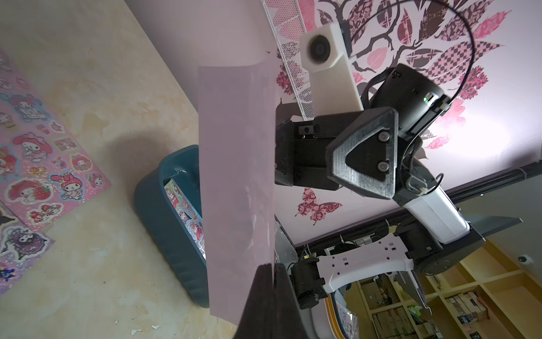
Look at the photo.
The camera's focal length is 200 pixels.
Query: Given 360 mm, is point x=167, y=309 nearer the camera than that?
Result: Yes
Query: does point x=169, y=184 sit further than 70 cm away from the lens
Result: No
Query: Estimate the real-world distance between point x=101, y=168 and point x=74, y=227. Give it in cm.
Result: 7.6
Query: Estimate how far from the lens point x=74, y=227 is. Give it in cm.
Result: 20.9
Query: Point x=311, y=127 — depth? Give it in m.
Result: 0.214
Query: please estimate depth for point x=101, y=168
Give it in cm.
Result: 25.5
